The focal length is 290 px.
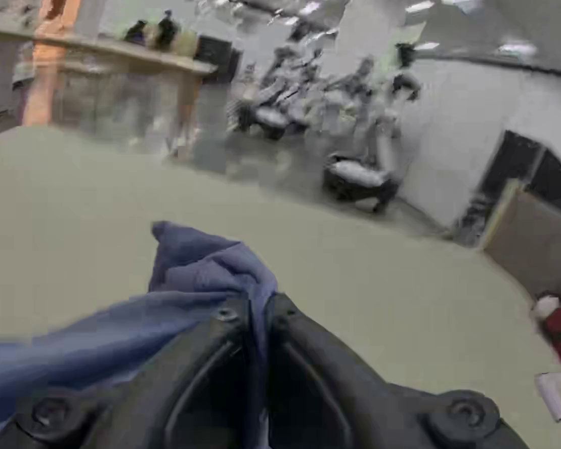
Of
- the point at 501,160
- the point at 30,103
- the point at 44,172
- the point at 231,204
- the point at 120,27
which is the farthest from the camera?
the point at 120,27

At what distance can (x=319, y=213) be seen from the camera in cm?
97.6

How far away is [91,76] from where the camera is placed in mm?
2047

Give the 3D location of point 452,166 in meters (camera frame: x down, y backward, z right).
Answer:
(-0.537, -2.668, 1.835)

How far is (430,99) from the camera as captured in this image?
2941 mm

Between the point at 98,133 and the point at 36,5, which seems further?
the point at 36,5

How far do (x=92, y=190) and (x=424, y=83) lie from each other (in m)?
3.718

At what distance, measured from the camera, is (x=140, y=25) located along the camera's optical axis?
4.495 metres

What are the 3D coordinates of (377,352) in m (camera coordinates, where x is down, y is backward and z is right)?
(0.241, -0.489, 0.178)

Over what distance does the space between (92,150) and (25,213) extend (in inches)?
16.23

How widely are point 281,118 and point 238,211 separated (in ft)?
9.993

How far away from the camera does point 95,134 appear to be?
1.991 metres

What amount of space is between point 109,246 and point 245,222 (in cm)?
35.8

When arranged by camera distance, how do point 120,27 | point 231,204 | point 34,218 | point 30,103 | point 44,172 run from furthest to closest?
1. point 120,27
2. point 30,103
3. point 231,204
4. point 44,172
5. point 34,218

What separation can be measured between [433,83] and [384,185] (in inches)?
65.67

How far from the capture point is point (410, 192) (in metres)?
3.216

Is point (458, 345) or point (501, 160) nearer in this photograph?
point (458, 345)

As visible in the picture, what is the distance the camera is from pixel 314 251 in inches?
29.11

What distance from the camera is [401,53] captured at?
6.870 ft

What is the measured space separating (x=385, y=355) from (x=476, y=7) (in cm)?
918.5

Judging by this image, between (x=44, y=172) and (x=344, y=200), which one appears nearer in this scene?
(x=44, y=172)

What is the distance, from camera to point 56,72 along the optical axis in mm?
1905

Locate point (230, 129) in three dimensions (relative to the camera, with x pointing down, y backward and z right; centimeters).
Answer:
(-125.7, -365.2, -66.1)
